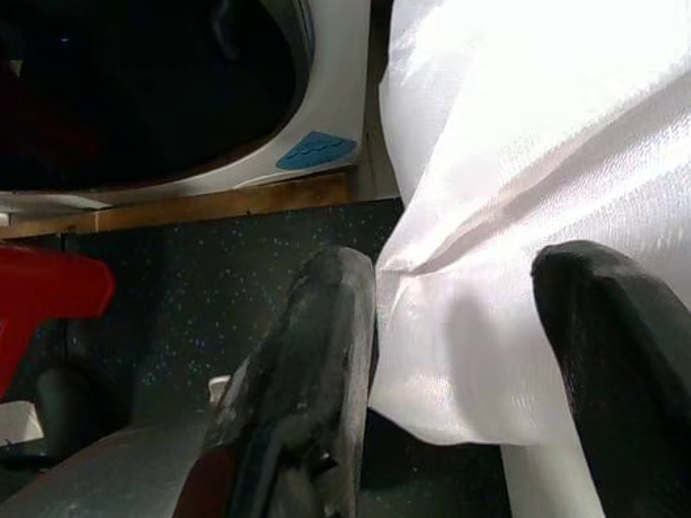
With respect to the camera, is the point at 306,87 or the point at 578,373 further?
the point at 306,87

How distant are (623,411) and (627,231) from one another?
0.05m

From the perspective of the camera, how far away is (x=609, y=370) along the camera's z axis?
71 millimetres

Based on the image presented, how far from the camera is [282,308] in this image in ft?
0.25

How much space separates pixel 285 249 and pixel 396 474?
30.3cm

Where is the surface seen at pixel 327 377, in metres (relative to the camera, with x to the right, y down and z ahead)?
(-0.002, 0.014, 0.062)

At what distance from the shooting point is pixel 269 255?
66.8cm

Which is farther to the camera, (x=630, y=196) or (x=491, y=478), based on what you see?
(x=491, y=478)

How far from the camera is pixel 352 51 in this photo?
44.4cm

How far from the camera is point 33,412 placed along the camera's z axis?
66.4 cm

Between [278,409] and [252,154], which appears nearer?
[278,409]

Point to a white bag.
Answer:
(569, 142)

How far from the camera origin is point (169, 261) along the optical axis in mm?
676

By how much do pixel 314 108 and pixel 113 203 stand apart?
372mm

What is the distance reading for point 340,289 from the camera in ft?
0.25

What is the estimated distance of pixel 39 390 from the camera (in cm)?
64.5

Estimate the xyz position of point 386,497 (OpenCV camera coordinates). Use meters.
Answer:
(0.049, 0.283, 0.627)
